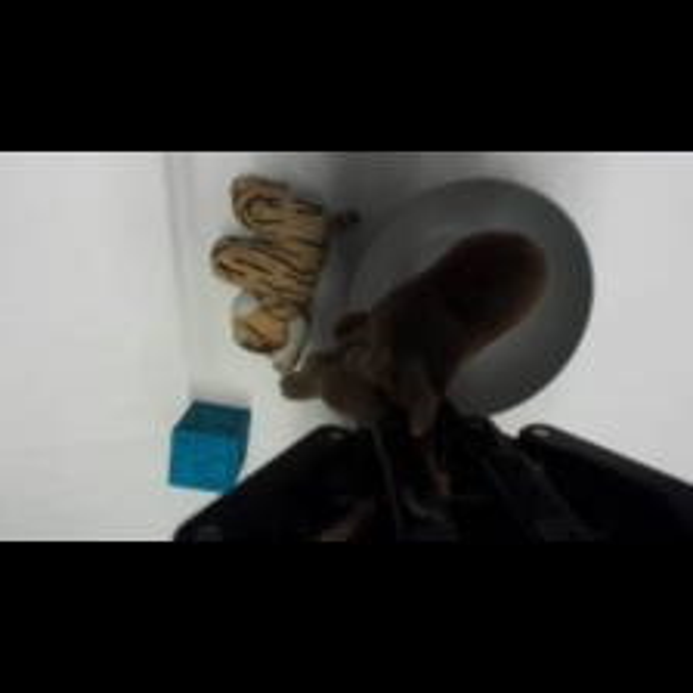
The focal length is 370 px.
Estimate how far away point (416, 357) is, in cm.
13.4
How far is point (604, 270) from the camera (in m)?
0.328
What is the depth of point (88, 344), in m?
0.333
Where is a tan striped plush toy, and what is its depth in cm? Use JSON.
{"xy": [276, 270], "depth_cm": 26.5}
